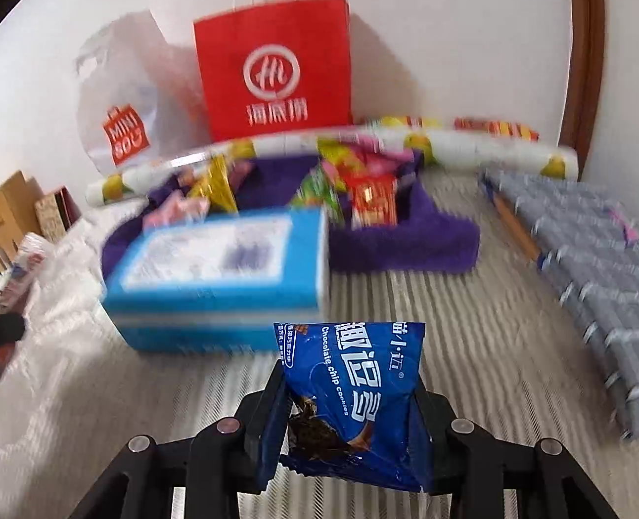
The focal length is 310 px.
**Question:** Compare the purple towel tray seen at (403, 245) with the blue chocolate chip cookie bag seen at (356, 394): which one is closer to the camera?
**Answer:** The nearer to the camera, of the purple towel tray seen at (403, 245) and the blue chocolate chip cookie bag seen at (356, 394), is the blue chocolate chip cookie bag.

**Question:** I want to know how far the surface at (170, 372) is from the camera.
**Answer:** From where the picture was taken, the surface at (170, 372) is about 18.1 cm away.

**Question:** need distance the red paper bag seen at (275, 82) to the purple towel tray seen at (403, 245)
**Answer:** Measured in 3D, the distance from the red paper bag seen at (275, 82) to the purple towel tray seen at (403, 245) is 32.7 cm.

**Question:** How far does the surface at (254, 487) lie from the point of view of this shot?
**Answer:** The camera sees the surface at (254, 487) at a depth of 5.8 cm.

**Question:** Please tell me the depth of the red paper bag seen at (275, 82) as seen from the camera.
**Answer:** The estimated depth of the red paper bag seen at (275, 82) from the camera is 39.4 cm.

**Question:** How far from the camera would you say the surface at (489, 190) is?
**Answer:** The photo places the surface at (489, 190) at a depth of 32.7 cm.

